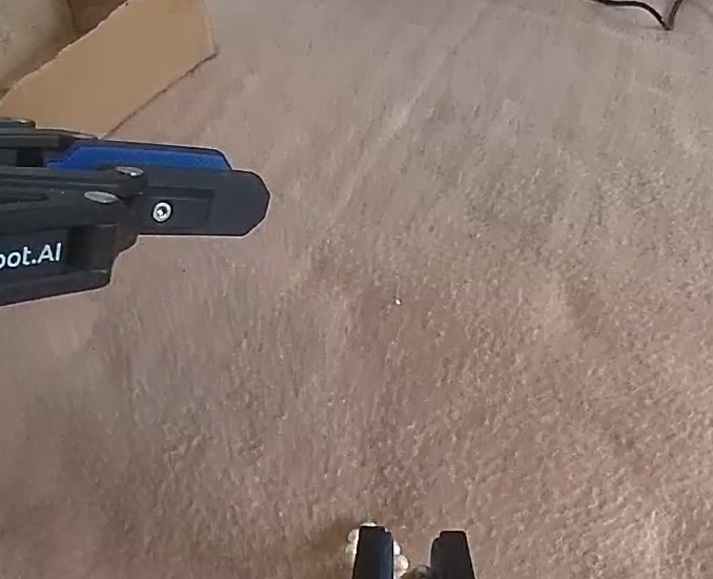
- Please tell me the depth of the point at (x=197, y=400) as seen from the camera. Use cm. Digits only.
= 20.9
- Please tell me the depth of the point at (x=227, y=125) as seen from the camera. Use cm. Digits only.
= 31.5
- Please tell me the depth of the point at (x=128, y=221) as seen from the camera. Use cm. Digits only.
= 13.0
